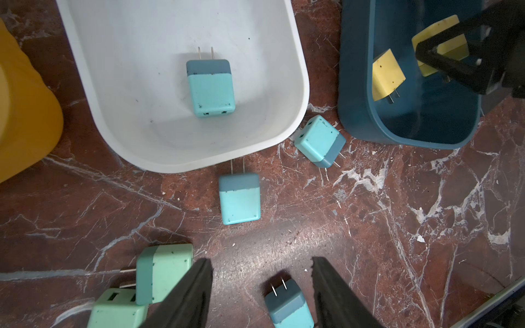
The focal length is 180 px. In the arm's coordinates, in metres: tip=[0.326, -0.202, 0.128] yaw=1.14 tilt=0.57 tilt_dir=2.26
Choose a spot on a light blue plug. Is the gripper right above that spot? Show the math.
Light blue plug: at (320, 142)
Going straight down, the gripper lands at: (236, 220)
Error right in the picture ≈ 0.094 m
Error up in the picture ≈ 0.076 m
Picture right, in the arm's axes = (cos(yaw), sin(yaw)) = (cos(1.14), sin(1.14)) = (0.418, 0.909)
Picture up, in the arm's axes = (-sin(yaw), cos(yaw)) = (-0.909, 0.418)
Move = error right × picture right + error up × picture up = 0.094 × (0.418, 0.909) + 0.076 × (-0.909, 0.418) = (-0.030, 0.117) m
Goal = tip + move = (0.326, -0.202) + (-0.030, 0.117) = (0.296, -0.085) m
Distance to move = √((-0.030)² + 0.117²) = 0.121 m
Lined up (within 0.02 m)? 0.121 ≥ 0.02, so no
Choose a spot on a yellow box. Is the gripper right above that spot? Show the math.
Yellow box: at (452, 49)
Going straight down, the gripper lands at: (236, 220)
Error right in the picture ≈ 0.222 m
Error up in the picture ≈ 0.166 m
Picture right, in the arm's axes = (cos(yaw), sin(yaw)) = (cos(1.14), sin(1.14)) = (0.418, 0.909)
Picture up, in the arm's axes = (-sin(yaw), cos(yaw)) = (-0.909, 0.418)
Move = error right × picture right + error up × picture up = 0.222 × (0.418, 0.909) + 0.166 × (-0.909, 0.418) = (-0.058, 0.271) m
Goal = tip + move = (0.326, -0.202) + (-0.058, 0.271) = (0.268, 0.069) m
Distance to move = √((-0.058)² + 0.271²) = 0.277 m
Lined up (within 0.02 m)? 0.277 ≥ 0.02, so no
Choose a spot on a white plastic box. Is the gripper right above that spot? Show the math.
White plastic box: at (135, 40)
Going straight down, the gripper lands at: (236, 220)
Error right in the picture ≈ -0.097 m
Error up in the picture ≈ 0.169 m
Picture right, in the arm's axes = (cos(yaw), sin(yaw)) = (cos(1.14), sin(1.14)) = (0.418, 0.909)
Picture up, in the arm's axes = (-sin(yaw), cos(yaw)) = (-0.909, 0.418)
Move = error right × picture right + error up × picture up = -0.097 × (0.418, 0.909) + 0.169 × (-0.909, 0.418) = (-0.194, -0.018) m
Goal = tip + move = (0.326, -0.202) + (-0.194, -0.018) = (0.132, -0.220) m
Distance to move = √((-0.194)² + (-0.018)²) = 0.195 m
Lined up (within 0.02 m)? 0.195 ≥ 0.02, so no
